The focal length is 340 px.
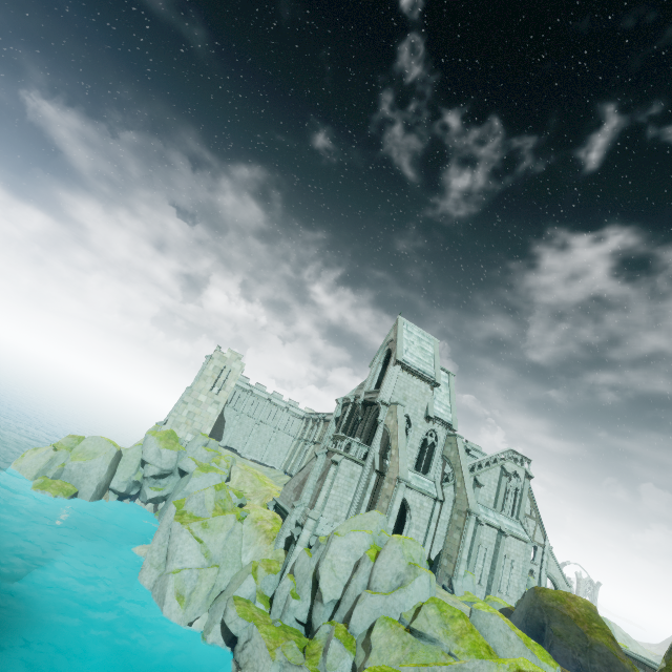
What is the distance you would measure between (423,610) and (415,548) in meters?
3.37

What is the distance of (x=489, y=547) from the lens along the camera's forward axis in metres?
31.5

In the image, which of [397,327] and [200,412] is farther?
[200,412]

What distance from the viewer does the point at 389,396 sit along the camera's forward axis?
30.4 metres

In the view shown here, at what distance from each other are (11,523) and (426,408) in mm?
37025

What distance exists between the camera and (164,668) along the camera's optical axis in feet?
62.5

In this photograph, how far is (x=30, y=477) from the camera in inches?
1308

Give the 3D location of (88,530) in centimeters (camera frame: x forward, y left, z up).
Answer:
(3212, 2364, -1862)

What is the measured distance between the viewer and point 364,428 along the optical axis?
32.8 metres

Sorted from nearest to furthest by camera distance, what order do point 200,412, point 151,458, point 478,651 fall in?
point 478,651 → point 151,458 → point 200,412

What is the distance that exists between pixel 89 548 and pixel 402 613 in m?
26.2

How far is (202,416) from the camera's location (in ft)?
148

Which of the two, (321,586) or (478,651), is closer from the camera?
(478,651)

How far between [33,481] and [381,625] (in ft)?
119

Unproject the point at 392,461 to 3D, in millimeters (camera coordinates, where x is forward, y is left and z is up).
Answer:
(25984, -4344, -9704)

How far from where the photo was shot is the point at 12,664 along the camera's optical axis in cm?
1712

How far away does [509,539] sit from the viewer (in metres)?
32.5

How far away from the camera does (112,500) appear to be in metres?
37.4

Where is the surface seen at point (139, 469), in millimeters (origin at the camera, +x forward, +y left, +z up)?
(39625, 23218, -15788)

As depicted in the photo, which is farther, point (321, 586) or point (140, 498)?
point (140, 498)

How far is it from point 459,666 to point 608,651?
1897 cm

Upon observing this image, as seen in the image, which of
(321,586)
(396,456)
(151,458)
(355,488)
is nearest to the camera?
(321,586)

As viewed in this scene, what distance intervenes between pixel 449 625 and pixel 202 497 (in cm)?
1983
